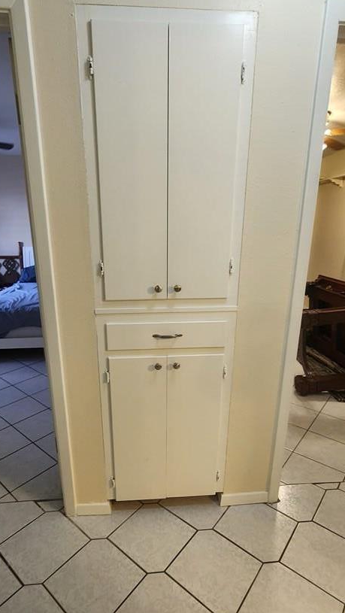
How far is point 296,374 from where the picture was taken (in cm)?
309

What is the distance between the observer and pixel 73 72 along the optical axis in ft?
3.83

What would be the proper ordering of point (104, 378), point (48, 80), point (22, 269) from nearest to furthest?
point (48, 80) → point (104, 378) → point (22, 269)

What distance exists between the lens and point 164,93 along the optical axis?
3.94ft

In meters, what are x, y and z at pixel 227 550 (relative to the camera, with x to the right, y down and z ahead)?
(0.25, 1.11, 1.40)

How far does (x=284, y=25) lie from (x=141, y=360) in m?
1.34

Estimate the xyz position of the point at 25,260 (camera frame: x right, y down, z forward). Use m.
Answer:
(-2.45, -0.74, 5.31)

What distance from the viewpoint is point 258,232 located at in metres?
1.37

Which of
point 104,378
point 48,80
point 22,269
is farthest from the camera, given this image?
point 22,269

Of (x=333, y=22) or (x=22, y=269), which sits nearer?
(x=333, y=22)

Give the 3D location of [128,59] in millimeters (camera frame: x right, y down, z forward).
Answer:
(-152, -836, 1163)

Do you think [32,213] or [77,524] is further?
[77,524]

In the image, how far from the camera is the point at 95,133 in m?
1.20

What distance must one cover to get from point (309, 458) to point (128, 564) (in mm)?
1291

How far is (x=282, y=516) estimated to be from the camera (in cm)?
160

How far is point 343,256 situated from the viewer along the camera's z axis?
4.14 metres

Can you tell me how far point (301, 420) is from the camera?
8.07 feet

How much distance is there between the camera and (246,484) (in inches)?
64.7

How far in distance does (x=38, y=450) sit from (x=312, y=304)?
291 centimetres

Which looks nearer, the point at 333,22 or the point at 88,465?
the point at 333,22

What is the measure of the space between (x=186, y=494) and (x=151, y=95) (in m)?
1.76

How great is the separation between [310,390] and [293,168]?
2.09 m

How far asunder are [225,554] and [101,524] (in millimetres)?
610
